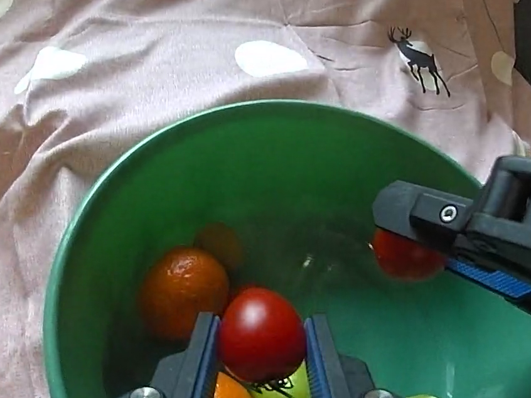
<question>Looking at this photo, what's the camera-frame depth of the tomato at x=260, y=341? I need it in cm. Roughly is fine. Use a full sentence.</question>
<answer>The tomato at x=260, y=341 is at a depth of 10 cm.</answer>
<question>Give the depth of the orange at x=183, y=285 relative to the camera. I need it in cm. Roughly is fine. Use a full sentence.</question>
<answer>The distance between the lens and the orange at x=183, y=285 is 15 cm.</answer>
